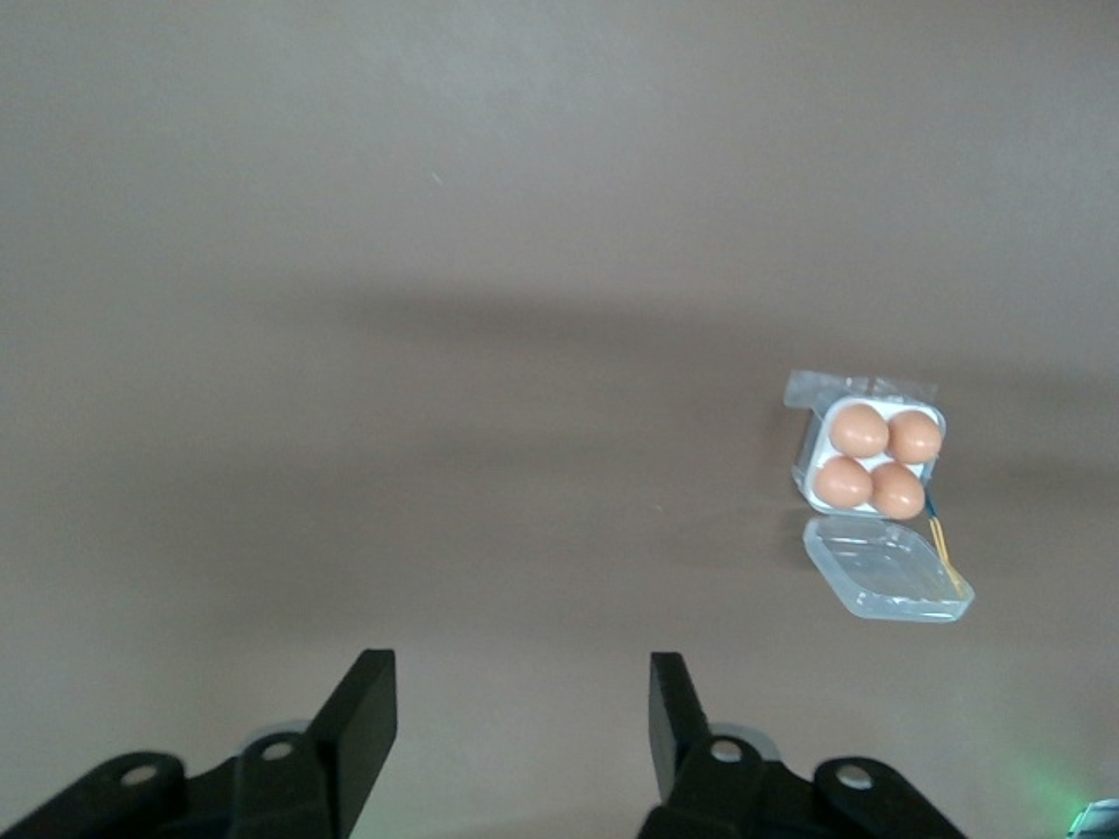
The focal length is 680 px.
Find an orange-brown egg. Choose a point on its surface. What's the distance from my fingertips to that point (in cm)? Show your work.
Where the fingertips would meet: pixel (522, 683), depth ~ 16.4 cm
Orange-brown egg: pixel (841, 485), depth ~ 52.6 cm
Ahead = object depth - fingertip depth = 52.6 - 16.4 = 36.2 cm
Right of the fingertips ~ 22.6 cm
Down from the fingertips ~ -1.7 cm
Total distance = sqrt(ahead**2 + right**2 + down**2) = sqrt(36.2**2 + 22.6**2 + (-1.7)**2) = 42.7 cm
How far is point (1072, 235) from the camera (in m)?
0.53
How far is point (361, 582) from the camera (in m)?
0.56
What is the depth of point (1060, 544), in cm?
63.6
